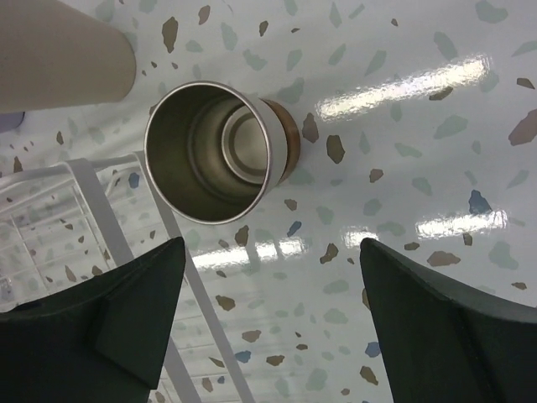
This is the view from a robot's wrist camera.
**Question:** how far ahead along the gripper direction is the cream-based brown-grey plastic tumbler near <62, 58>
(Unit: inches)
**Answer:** around 4.7 in

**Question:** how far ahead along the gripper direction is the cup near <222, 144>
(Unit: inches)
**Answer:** around 4.8 in

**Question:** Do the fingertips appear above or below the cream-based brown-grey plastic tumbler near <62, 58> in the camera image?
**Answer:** below

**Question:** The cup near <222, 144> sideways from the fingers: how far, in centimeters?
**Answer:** left by 4.0 cm

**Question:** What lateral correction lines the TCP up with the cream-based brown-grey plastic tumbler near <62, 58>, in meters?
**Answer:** left by 0.132 m

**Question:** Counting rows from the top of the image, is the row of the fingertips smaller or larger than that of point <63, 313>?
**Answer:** smaller

